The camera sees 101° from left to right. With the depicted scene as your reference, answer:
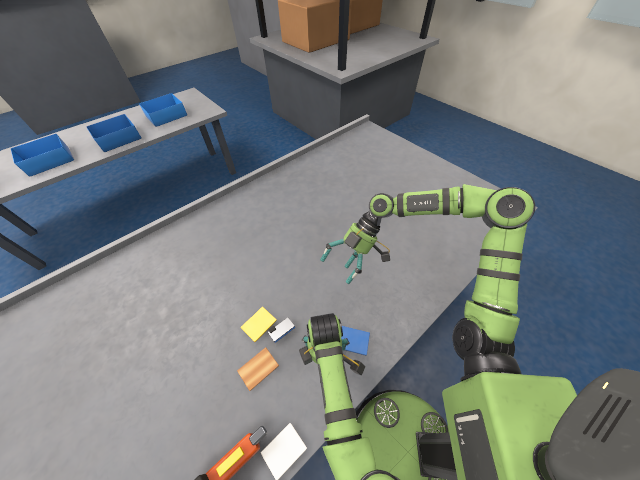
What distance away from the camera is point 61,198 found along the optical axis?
2.859 meters

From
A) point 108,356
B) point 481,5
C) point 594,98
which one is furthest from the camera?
point 481,5

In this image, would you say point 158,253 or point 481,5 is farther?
point 481,5

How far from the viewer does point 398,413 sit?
1421 mm

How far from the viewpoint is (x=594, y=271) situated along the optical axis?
2.198 metres

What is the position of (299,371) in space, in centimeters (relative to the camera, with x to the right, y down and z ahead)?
(-7.7, 49.3, 99.4)

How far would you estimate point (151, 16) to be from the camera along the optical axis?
448.3 centimetres

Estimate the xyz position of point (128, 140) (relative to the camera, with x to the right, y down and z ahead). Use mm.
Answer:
(-1569, -815, 2174)

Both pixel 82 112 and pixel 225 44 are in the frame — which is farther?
pixel 225 44

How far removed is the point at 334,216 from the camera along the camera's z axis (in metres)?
1.466

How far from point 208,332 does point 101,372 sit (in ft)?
1.307

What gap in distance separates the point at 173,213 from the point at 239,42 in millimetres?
4817

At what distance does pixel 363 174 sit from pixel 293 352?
44.65 inches

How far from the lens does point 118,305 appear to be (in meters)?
1.169

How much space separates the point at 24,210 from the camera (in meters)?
2.759

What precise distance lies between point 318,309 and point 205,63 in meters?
5.834

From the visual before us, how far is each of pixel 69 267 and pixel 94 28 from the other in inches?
156.10

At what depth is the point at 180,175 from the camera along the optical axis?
305.8 centimetres

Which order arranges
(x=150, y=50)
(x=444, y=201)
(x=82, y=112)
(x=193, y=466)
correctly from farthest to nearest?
(x=150, y=50)
(x=82, y=112)
(x=193, y=466)
(x=444, y=201)

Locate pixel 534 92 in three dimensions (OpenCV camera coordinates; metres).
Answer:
(2.526, -1.737, 3.125)

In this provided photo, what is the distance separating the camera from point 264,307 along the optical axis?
1.151 meters

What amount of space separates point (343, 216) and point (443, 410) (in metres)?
1.346

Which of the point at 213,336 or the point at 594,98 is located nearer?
the point at 213,336
